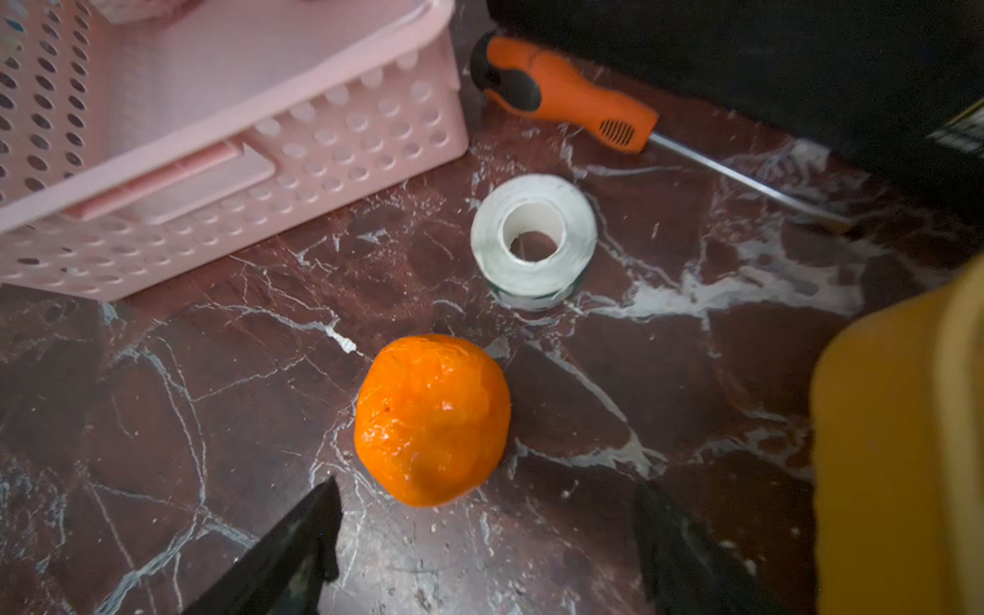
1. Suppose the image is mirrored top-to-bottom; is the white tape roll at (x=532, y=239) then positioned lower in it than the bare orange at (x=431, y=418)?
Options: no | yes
yes
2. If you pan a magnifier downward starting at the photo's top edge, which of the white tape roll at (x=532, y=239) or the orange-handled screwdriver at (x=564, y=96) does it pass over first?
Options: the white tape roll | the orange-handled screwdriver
the orange-handled screwdriver
